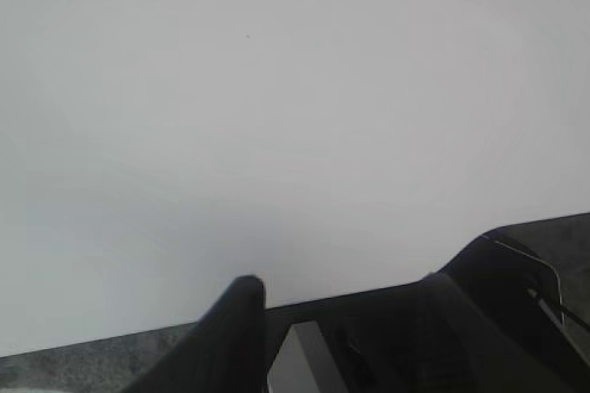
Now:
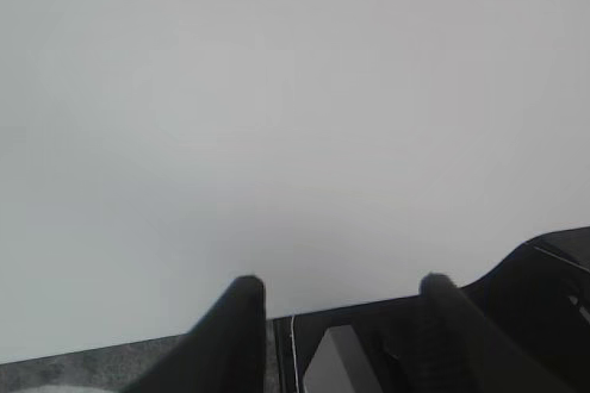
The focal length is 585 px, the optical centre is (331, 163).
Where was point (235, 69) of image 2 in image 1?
[191, 63]
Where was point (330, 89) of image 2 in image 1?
[289, 84]
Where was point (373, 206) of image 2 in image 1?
[332, 201]
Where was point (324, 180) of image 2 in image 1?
[283, 175]
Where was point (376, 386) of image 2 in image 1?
[339, 381]
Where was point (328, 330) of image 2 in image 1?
[292, 326]
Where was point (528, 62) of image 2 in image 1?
[484, 58]
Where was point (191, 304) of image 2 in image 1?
[146, 301]
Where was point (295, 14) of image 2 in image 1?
[252, 8]
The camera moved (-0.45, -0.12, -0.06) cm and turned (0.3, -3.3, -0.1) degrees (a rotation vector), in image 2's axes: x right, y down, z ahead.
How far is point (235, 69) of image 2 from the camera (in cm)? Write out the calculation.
In image 1: (191, 63)
Lens distortion: small
Corrected for the turn = (191, 63) rotated by (-0.3, 3.3, 0.1) degrees = (226, 67)
Parallax in x = 226 - 235 = -9 px, too small to triangulate
Estimated depth: about 33.4 cm
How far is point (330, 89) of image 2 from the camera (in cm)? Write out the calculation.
In image 1: (289, 84)
Lens distortion: small
Corrected for the turn = (289, 84) rotated by (-0.3, 3.3, 0.1) degrees = (323, 87)
Parallax in x = 323 - 330 = -7 px, too small to triangulate
Estimated depth: about 34.0 cm
